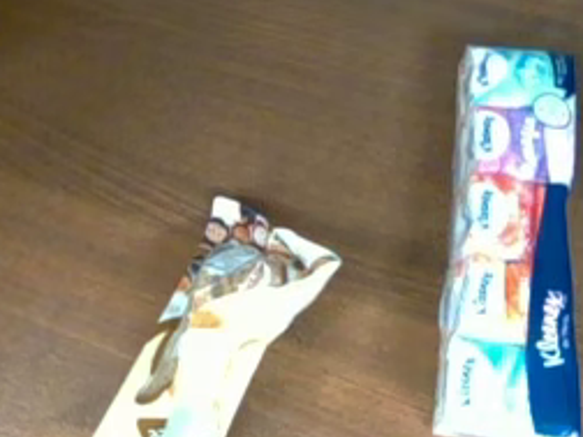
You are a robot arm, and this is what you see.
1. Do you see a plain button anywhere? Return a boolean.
false
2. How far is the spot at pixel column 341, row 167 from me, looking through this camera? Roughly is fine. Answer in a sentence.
That's 58 centimetres.
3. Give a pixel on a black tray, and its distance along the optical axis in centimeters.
I can't see the black tray here.
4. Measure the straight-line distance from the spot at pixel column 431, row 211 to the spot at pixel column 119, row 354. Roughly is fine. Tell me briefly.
Estimated: 25 centimetres.
